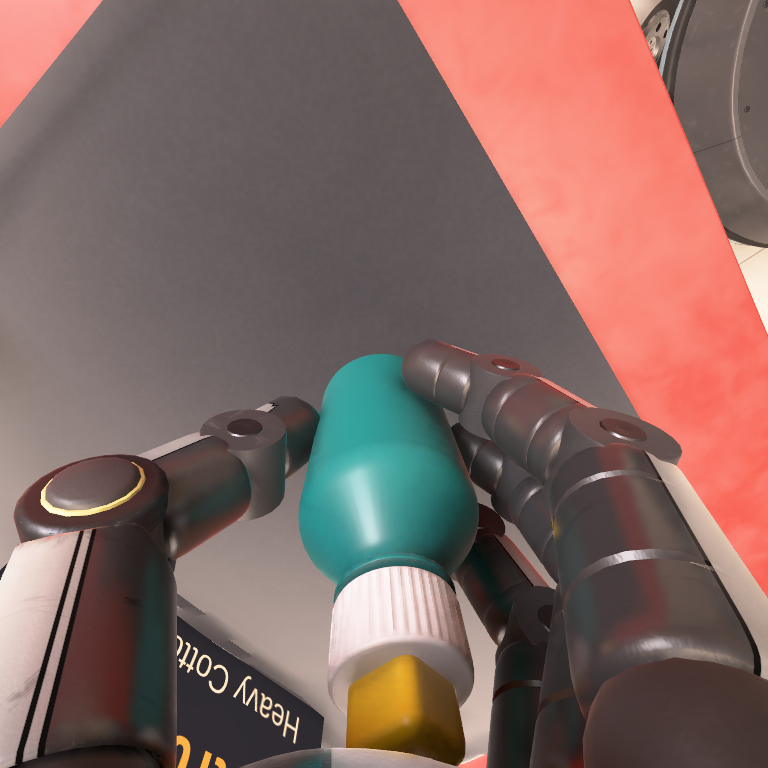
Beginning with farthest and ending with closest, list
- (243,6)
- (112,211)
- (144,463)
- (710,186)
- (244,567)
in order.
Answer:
(710,186), (244,567), (112,211), (243,6), (144,463)

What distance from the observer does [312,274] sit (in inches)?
10.76

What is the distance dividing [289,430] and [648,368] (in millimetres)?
286

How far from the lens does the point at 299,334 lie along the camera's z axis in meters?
0.29

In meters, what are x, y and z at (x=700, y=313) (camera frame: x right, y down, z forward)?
(0.224, -0.050, 0.287)

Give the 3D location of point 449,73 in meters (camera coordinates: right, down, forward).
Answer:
(0.037, -0.176, 0.231)

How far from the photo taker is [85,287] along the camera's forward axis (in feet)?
0.91

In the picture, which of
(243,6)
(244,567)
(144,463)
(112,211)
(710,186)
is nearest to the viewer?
(144,463)

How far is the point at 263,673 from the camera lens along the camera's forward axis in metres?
0.43

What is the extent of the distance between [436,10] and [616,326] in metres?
0.22

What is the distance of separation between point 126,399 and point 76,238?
0.12 metres

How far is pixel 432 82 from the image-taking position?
230mm

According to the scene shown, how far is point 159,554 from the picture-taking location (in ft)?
0.28

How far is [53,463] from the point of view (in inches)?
13.07

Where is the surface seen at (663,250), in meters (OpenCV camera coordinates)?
(0.186, -0.089, 0.270)

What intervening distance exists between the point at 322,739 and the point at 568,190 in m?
0.60

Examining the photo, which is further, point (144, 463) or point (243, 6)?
point (243, 6)

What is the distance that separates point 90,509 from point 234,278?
0.22 metres

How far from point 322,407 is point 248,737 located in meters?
0.41

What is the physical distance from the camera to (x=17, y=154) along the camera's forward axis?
0.24 metres

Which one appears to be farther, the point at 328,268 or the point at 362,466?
the point at 328,268

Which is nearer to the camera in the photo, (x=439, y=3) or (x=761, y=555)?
(x=439, y=3)

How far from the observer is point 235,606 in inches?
15.74
